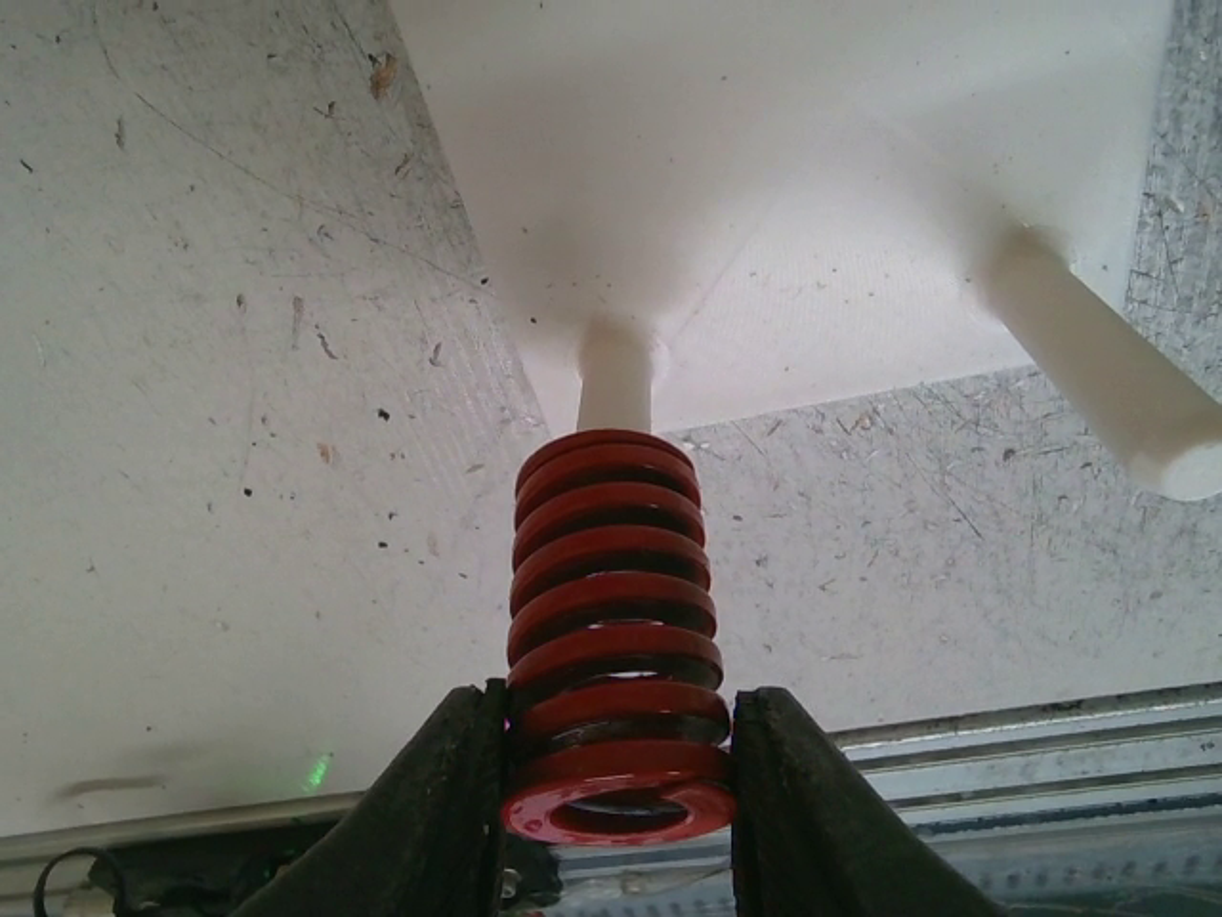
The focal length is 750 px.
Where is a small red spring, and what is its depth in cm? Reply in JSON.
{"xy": [617, 711], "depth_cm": 8.7}
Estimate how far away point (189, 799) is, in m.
0.303
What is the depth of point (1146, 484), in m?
0.101
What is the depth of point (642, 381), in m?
0.159
